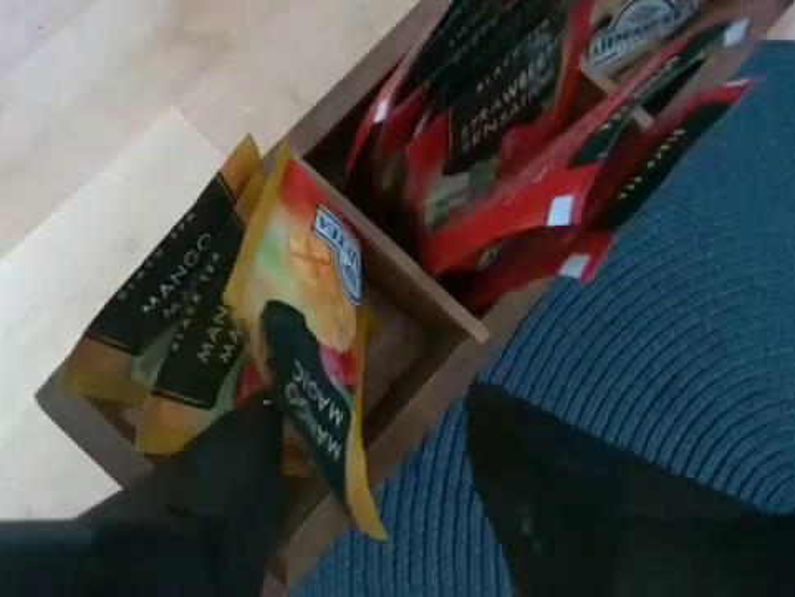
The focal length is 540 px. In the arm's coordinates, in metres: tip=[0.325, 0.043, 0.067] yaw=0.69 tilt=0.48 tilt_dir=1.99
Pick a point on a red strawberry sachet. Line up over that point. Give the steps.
Red strawberry sachet: at (645, 155)
Where the gripper would land: (323, 385)
Offset right in the image ~ 0.058 m
Offset up in the image ~ 0.050 m
Image right, in the arm's axes = (cos(yaw), sin(yaw)) = (cos(0.69), sin(0.69)) = (0.771, 0.637)
Image up, in the arm's axes = (-sin(yaw), cos(yaw)) = (-0.637, 0.771)
Move = offset right * image right + offset up * image up = 0.058 * (0.771, 0.637) + 0.050 * (-0.637, 0.771) = (0.013, 0.075) m
New position = tip + move = (0.325, 0.043) + (0.013, 0.075) = (0.338, 0.118) m
Distance to move = sqrt(0.013**2 + 0.075**2) = 0.076 m
Lined up already (within 0.02 m)? 0.076 >= 0.02, so no
